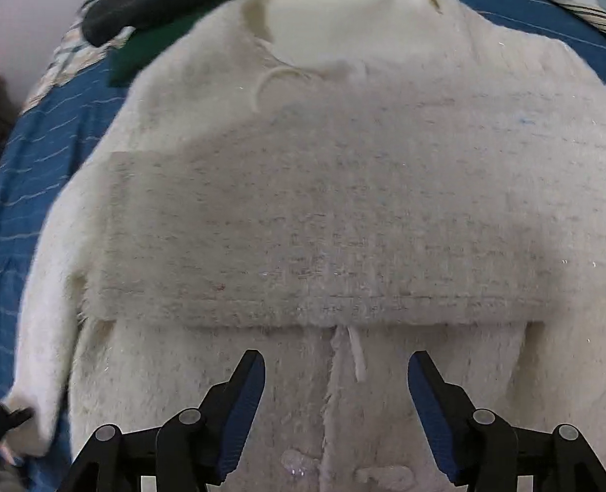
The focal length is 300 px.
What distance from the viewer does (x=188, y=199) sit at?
0.223 meters

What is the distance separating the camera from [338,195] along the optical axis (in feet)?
0.577

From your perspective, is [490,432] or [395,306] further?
[395,306]

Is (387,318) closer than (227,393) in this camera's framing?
No

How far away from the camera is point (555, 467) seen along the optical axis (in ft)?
0.125

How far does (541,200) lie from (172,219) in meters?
0.252

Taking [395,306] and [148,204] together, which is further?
[148,204]

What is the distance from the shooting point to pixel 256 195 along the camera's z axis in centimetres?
20.0

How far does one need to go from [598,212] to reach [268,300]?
206 mm

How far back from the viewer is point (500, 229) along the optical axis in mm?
135

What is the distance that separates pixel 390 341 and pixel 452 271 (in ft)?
0.158

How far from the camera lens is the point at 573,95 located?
13.4 cm

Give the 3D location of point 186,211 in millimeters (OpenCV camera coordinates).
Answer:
(-90, -27, 219)

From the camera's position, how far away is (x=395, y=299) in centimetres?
14.4

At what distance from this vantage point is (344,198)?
17.4 centimetres

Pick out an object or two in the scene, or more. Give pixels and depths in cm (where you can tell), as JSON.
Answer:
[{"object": "fuzzy cream coat", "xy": [338, 220], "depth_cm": 17.0}, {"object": "dark green garment", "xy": [141, 50]}]

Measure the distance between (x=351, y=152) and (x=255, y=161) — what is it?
7.0 cm

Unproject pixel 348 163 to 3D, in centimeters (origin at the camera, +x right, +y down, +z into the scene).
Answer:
(2.7, -5.1, 18.0)
